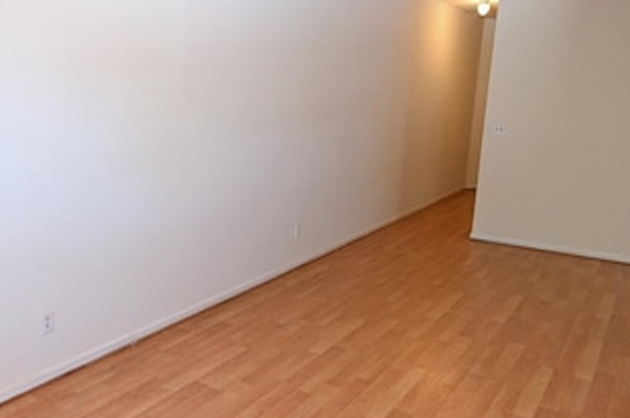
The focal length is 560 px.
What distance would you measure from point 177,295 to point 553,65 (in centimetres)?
434

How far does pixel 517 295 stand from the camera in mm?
4851

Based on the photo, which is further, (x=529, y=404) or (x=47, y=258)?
(x=529, y=404)

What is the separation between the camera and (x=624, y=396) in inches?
132

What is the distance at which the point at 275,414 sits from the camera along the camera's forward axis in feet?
9.00

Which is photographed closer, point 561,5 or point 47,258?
point 47,258

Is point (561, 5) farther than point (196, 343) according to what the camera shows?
Yes

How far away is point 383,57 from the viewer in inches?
237

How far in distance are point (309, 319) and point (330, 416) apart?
119 centimetres

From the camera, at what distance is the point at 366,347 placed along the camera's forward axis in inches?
141

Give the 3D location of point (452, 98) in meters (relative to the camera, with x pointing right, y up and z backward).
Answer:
(1.72, 1.47, -8.19)

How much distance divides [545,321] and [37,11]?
3.81 meters

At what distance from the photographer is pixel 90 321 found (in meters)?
2.96

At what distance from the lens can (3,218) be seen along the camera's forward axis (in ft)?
7.78

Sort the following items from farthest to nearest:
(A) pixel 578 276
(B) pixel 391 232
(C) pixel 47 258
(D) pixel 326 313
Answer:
(B) pixel 391 232
(A) pixel 578 276
(D) pixel 326 313
(C) pixel 47 258

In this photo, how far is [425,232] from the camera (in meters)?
6.67

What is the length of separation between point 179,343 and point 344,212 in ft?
8.98

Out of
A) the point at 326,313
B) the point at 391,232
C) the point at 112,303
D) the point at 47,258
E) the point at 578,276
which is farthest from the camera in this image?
the point at 391,232

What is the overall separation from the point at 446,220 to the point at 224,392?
4903mm

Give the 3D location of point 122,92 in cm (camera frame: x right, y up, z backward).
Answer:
(-106, 64, -294)

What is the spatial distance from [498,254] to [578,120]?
1440mm

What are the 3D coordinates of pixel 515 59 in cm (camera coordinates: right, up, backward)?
(185, 145, -614)

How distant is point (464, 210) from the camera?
7911 mm
